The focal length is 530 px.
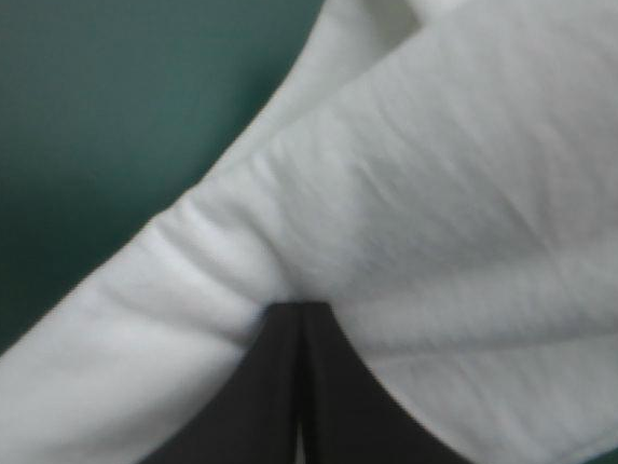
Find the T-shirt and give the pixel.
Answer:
[443,208]

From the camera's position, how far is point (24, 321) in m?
0.10

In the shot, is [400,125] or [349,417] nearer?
[349,417]

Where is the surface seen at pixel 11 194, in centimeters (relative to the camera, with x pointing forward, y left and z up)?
(10.2, 5.7, 0.7)

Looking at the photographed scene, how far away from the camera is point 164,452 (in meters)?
0.07

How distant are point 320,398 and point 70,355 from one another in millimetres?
54

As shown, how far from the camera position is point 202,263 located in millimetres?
110

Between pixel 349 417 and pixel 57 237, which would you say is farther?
pixel 57 237

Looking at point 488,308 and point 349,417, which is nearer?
point 349,417

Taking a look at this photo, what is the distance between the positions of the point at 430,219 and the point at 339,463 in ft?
0.22

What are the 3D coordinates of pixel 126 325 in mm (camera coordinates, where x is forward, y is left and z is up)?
(108, 37, -19)

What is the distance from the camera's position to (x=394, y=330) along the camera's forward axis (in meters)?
0.12

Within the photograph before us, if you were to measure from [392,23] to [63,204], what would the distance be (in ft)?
0.26

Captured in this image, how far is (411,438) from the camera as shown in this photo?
7.0cm

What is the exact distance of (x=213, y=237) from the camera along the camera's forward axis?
0.11 meters

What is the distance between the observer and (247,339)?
0.381ft

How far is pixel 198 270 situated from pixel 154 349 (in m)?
0.02

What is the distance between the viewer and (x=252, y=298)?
0.12 m
